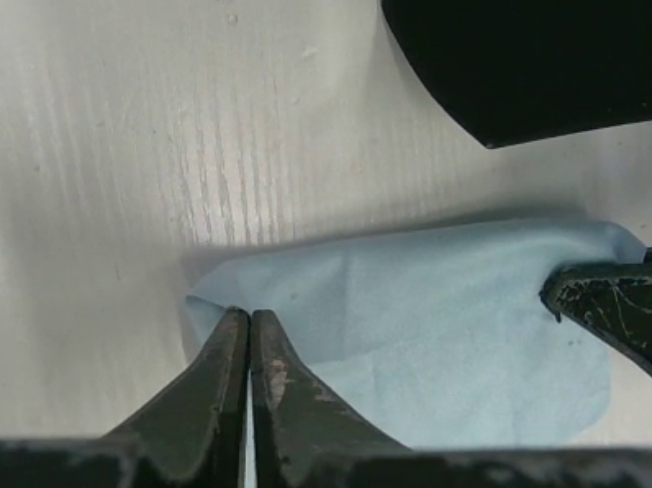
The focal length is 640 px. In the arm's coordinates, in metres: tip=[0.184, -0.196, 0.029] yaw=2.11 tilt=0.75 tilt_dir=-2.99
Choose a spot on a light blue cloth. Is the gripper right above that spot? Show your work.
Light blue cloth: pixel (428, 328)
Going straight down, the gripper lands at: (227, 304)
Offset right in the picture ≈ 0.063 m
Offset up in the picture ≈ -0.015 m
Picture right, in the arm's axes = (cos(yaw), sin(yaw)) = (cos(2.11), sin(2.11)) = (-0.513, 0.858)
Picture up, in the arm's axes = (-sin(yaw), cos(yaw)) = (-0.858, -0.513)
Move = offset right · picture right + offset up · picture up = 0.063 · (-0.513, 0.858) + (-0.015) · (-0.858, -0.513) = (-0.019, 0.062) m
Target = tip + move = (0.184, -0.196) + (-0.019, 0.062) = (0.165, -0.134) m
Length of the move = √((-0.019)² + 0.062²) = 0.065 m
Lined up (within 0.02 m)? 0.065 ≥ 0.02, so no
